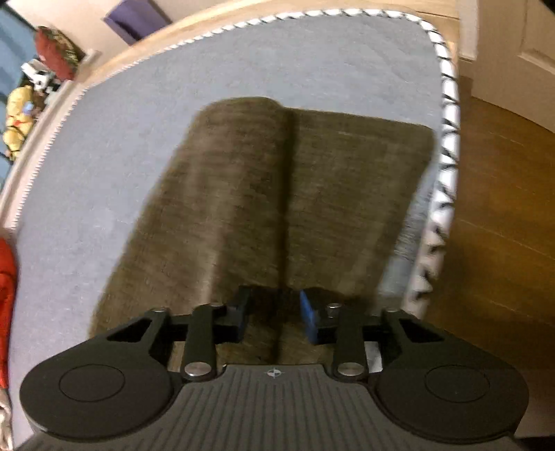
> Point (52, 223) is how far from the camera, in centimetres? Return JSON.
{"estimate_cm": 55.4}
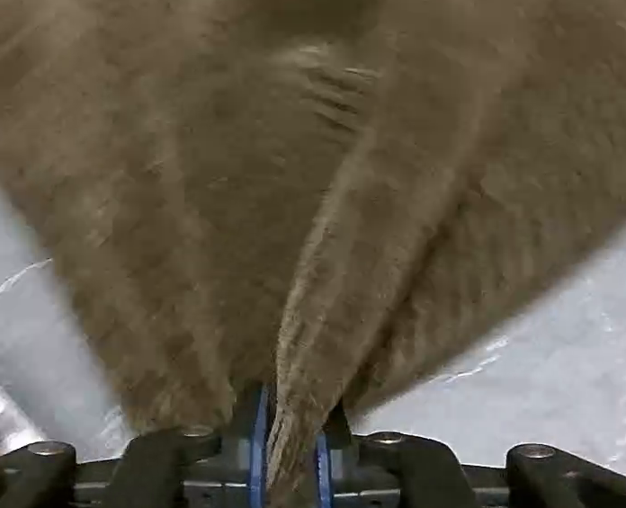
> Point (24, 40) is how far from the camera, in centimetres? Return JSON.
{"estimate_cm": 20.1}
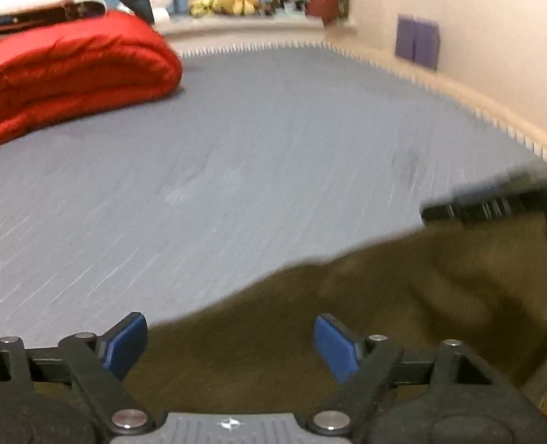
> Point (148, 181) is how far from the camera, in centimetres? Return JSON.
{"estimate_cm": 48.2}
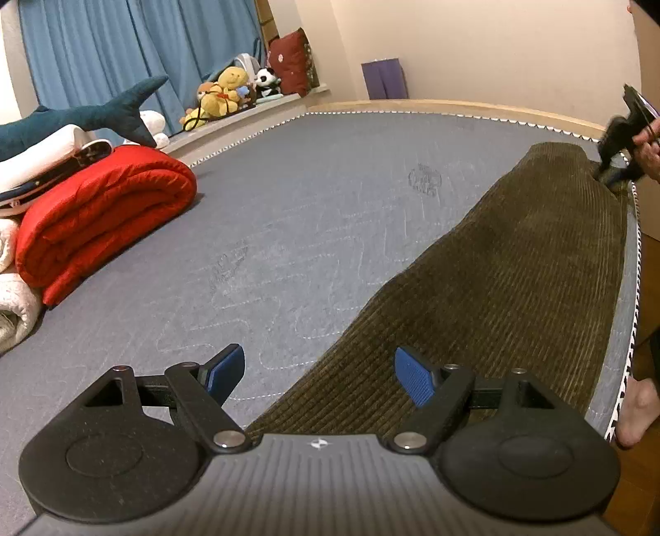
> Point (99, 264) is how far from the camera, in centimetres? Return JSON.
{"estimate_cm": 72.3}
